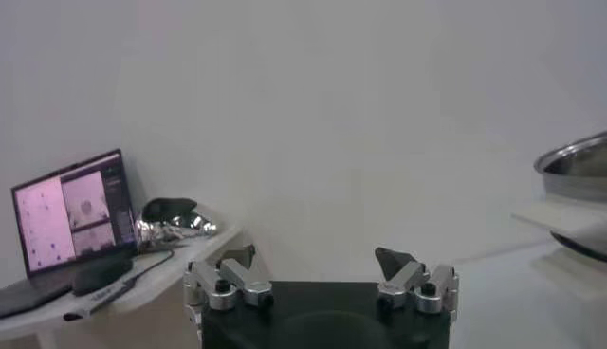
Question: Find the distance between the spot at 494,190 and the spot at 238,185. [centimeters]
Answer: approximately 54.4 cm

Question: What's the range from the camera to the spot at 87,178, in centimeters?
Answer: approximately 78.3 cm

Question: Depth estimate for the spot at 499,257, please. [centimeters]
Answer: approximately 60.8 cm

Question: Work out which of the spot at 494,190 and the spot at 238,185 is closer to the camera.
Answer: the spot at 494,190

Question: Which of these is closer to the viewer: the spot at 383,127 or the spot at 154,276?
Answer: the spot at 154,276

